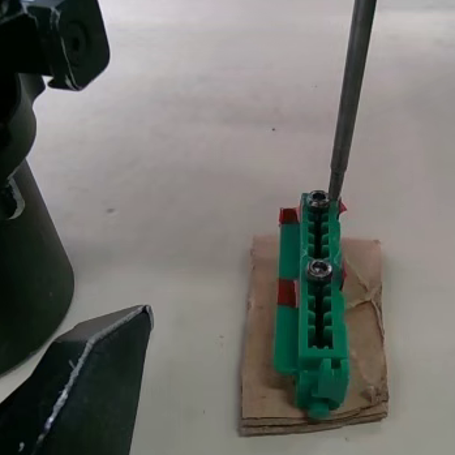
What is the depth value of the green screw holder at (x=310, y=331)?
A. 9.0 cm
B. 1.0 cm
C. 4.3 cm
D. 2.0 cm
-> A.
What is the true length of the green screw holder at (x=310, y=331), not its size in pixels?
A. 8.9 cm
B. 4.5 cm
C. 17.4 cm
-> B.
